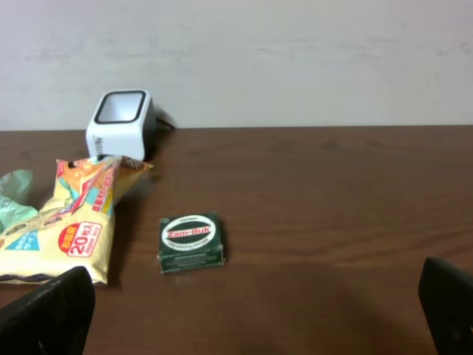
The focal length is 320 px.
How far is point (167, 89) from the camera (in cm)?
58.5
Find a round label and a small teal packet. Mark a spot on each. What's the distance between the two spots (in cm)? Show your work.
Round label: at (188, 233), depth ≈ 32.6 cm
Small teal packet: at (0, 211), depth ≈ 34.5 cm
Offset across the image ≈ 21.0 cm
Depth offset = 34.5 - 32.6 = 1.9 cm
Distance = √(offset across the image² + depth offset²) = √(21.0² + 1.9²) = 21.1 cm
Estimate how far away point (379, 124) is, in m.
0.59
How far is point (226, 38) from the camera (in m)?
0.53
